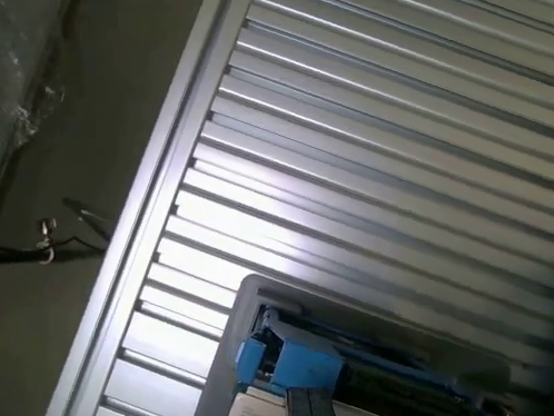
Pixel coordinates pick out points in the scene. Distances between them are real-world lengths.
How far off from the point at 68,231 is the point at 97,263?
4.46 inches

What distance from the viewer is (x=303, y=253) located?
339 mm

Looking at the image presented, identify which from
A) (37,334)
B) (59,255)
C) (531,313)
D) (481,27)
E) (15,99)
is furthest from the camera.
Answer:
(37,334)

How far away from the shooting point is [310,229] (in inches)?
13.42

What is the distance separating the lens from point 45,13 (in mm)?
1118

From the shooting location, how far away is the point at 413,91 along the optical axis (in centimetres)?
35.1

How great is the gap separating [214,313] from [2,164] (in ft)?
3.388

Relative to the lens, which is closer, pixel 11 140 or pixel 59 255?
pixel 59 255

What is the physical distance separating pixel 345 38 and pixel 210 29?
0.108m

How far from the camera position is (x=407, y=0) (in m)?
0.360

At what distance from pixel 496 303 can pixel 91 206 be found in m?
1.076

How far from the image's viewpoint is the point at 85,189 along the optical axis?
117.9cm

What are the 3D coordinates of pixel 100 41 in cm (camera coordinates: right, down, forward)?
(-49.0, -46.2, 123.1)

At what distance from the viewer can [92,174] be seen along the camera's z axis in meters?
1.182

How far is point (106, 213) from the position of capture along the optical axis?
3.835 ft

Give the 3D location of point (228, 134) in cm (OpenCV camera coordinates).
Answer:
(-3.8, -5.8, 35.0)

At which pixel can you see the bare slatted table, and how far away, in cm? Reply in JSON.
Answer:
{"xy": [418, 128], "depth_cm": 34.8}

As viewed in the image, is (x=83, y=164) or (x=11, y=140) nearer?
(x=11, y=140)
